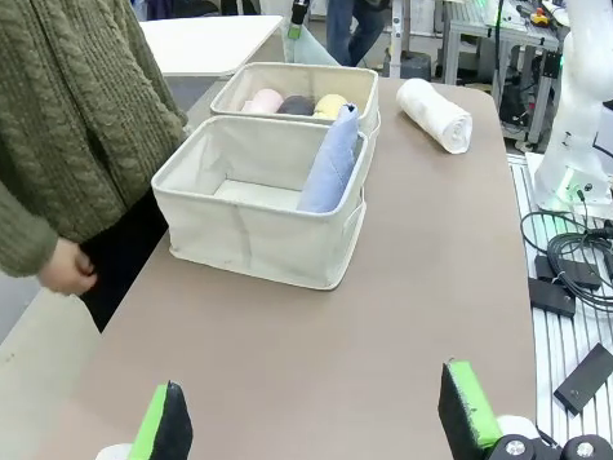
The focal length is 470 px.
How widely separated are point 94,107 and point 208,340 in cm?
38.0

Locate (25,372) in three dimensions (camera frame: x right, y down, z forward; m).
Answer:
(-1.054, 0.534, 1.485)

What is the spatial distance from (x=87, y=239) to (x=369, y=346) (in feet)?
1.545

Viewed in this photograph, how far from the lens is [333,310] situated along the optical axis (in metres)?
0.643

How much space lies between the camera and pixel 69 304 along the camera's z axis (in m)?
1.738

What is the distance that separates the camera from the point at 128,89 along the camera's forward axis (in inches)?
27.17

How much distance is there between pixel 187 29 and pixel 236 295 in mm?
1387

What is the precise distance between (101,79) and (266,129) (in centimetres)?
28.3

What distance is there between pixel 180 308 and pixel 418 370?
341mm

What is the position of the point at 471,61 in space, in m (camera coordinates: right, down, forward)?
(1.306, -1.316, 3.366)

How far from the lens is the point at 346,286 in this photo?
675 mm

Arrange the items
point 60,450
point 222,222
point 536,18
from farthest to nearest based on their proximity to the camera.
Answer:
point 536,18
point 222,222
point 60,450

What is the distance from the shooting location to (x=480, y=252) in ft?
2.364

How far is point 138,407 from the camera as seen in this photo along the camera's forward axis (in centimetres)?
52.7

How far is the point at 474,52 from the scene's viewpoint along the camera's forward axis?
339.6 centimetres

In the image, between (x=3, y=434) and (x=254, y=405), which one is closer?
(x=254, y=405)

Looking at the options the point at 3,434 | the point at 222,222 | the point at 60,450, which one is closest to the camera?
the point at 60,450

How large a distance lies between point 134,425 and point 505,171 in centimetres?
79.9

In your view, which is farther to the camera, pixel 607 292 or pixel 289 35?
pixel 289 35

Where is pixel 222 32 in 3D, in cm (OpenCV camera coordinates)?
(-29.7, -72.9, 160.7)

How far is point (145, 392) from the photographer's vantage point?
1.783 ft

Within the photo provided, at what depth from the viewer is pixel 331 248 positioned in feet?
2.030

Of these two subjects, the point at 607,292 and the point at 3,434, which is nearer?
the point at 607,292
